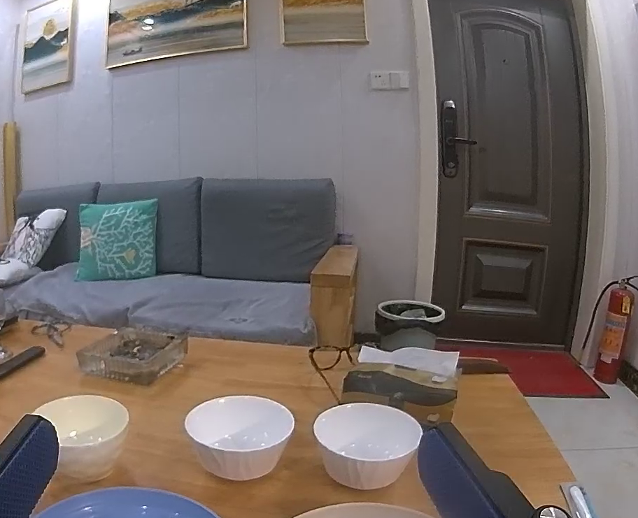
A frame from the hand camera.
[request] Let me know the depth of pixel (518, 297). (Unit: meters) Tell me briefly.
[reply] The depth is 2.15 metres.
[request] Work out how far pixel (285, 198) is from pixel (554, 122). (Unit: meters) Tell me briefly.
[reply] Close to 1.51 metres.
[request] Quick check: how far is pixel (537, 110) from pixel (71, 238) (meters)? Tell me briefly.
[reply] The distance is about 2.56 metres.
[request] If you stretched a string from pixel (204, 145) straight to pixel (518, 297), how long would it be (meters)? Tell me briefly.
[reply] I'd say 1.79 metres.
